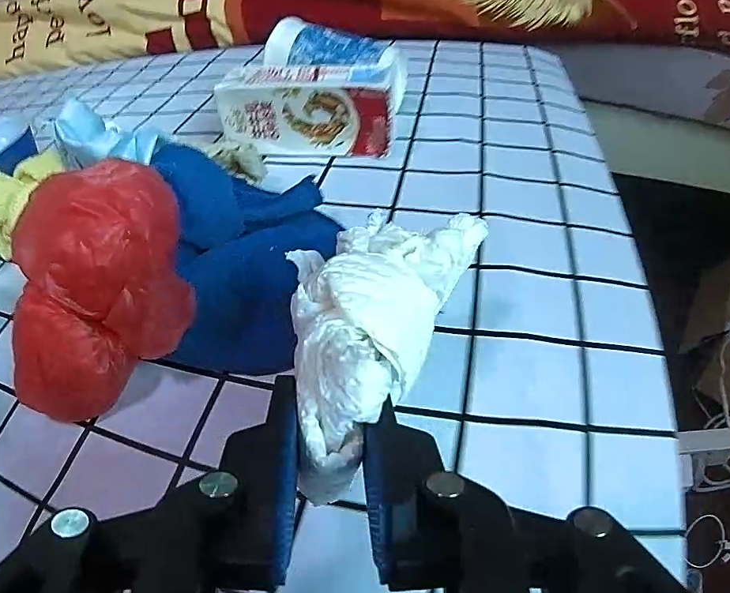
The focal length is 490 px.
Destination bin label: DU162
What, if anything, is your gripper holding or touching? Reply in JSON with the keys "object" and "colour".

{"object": "crumpled tissue-like item", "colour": "white"}

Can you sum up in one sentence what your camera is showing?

A gripper is over a white table with a black grid pattern, with a crumpled white item between its jaws and colourful bundles, a carton and a cup nearby.

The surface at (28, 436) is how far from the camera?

6.3 inches

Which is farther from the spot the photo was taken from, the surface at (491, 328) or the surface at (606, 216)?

The surface at (606, 216)

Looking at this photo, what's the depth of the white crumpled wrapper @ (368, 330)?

4.4 inches

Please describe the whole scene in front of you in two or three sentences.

A white surface with black grid lines holds a red plastic bundle, blue and yellow items, and a crumpled white item at the gripper. Farther back, a printed carton lies beside a white and blue cup. Behind the table is a red and yellow patterned fabric with writing on it, and some white cables are visible off to the right.

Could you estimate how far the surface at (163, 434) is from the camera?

6.4 inches

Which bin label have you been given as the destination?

The destination bin label is DU162.

